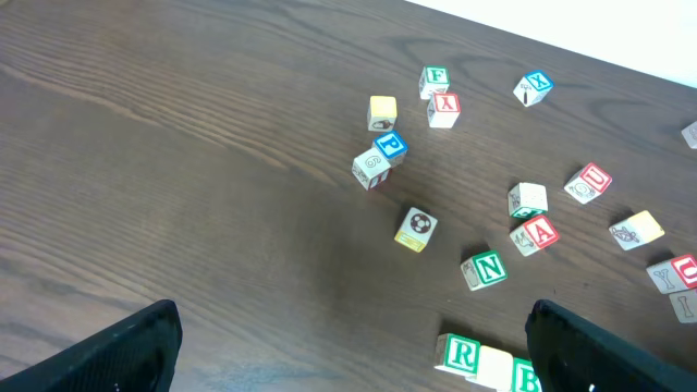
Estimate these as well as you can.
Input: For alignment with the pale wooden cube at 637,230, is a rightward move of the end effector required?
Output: Yes
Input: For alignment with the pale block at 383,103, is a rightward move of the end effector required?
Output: Yes
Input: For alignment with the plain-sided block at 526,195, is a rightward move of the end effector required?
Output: Yes
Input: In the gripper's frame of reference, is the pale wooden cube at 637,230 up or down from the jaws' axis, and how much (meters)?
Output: Down 0.126 meters
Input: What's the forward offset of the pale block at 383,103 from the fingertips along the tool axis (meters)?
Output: Roughly 0.354 meters
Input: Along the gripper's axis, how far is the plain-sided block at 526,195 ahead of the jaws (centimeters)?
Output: Roughly 27.4 centimeters
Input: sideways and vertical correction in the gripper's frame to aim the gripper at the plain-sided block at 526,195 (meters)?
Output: Right 0.191 meters; down 0.095 meters
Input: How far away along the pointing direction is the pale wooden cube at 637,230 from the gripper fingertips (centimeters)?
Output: Roughly 25.3 centimeters
